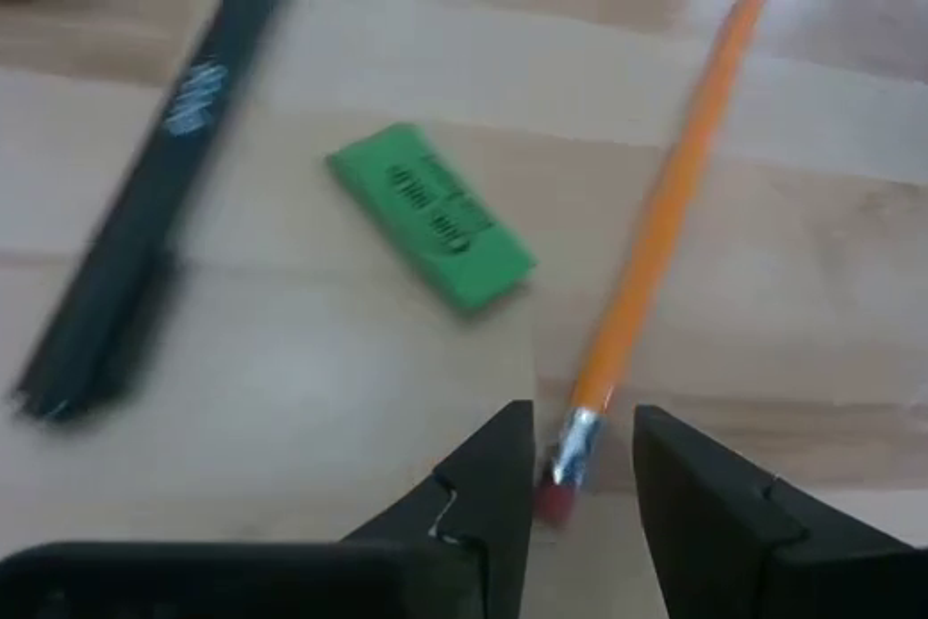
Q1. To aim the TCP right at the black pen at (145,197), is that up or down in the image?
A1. Up

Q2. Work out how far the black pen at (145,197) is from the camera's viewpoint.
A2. About 10.1 cm

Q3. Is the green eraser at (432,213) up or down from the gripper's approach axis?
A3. Up

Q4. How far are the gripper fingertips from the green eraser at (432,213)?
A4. About 5.0 cm

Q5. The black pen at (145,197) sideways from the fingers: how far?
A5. 7.8 cm to the left

